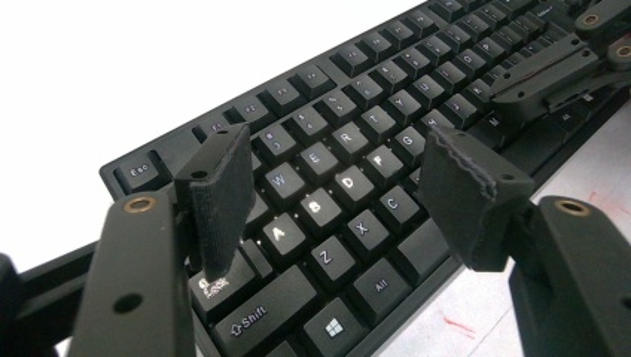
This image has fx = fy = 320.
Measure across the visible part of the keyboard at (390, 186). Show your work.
True size ~ 13.3 cm
Edges: (321, 53), (442, 286)
Size in the image = sqrt((442 - 321)**2 + (286 - 53)**2) = 263 px
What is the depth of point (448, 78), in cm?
17.5
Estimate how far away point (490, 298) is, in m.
0.141
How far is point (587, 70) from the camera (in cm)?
13.7
